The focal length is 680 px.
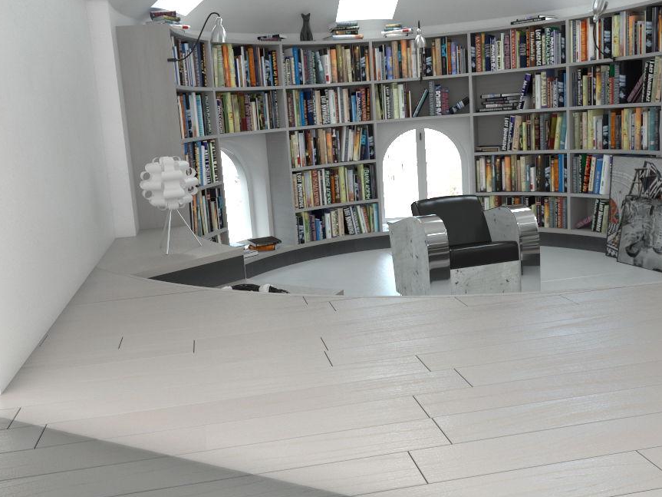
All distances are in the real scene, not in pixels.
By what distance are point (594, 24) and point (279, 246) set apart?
330cm

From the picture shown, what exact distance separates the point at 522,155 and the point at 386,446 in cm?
573

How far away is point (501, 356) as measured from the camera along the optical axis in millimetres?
1915

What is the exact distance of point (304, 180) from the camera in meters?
6.49

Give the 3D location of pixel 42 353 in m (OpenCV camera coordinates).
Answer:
(-0.94, 0.34, 2.20)

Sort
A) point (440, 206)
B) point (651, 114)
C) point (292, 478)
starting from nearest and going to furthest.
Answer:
point (292, 478), point (440, 206), point (651, 114)

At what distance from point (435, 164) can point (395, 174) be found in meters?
2.07

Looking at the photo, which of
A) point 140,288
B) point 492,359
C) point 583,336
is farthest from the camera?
point 140,288

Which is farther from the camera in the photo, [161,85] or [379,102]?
[379,102]

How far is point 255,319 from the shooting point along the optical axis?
95.1 inches

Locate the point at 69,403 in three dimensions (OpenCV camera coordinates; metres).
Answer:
(-0.69, 0.41, 1.78)

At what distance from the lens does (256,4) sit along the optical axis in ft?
19.4

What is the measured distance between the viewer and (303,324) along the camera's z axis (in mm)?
2318

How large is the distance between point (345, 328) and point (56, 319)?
1147 mm

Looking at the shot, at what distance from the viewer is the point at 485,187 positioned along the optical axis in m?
6.68

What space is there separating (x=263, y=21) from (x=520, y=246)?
3.23m

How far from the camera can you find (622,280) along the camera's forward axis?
202 inches

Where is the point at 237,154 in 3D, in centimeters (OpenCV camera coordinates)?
(-90, -90, 649)

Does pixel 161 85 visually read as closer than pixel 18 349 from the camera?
No

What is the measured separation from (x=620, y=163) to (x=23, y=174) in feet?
16.0

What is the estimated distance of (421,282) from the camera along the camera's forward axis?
4.61 metres

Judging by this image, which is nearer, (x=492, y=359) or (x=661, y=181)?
(x=492, y=359)

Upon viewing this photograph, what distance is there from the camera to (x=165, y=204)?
12.1ft
